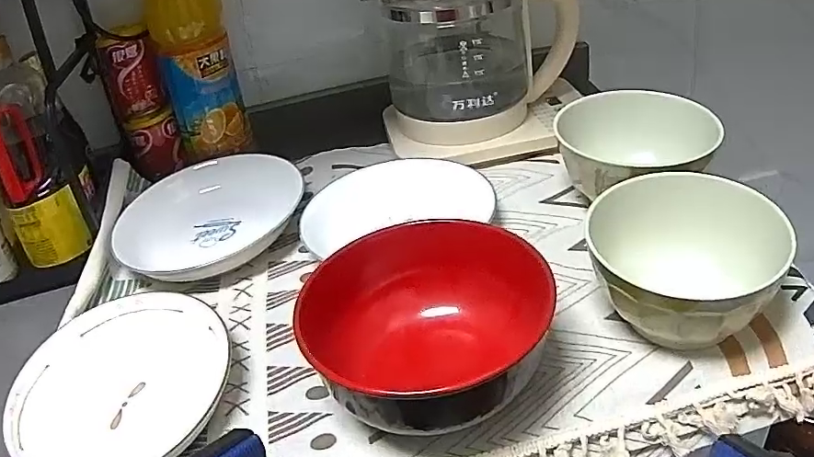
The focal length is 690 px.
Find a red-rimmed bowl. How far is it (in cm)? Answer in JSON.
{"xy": [426, 323], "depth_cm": 48.7}
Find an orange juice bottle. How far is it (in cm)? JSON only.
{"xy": [186, 11], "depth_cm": 61.3}
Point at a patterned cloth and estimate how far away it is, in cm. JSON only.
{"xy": [610, 402], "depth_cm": 44.9}
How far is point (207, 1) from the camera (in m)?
0.63
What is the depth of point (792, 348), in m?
0.47
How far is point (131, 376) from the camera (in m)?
0.49
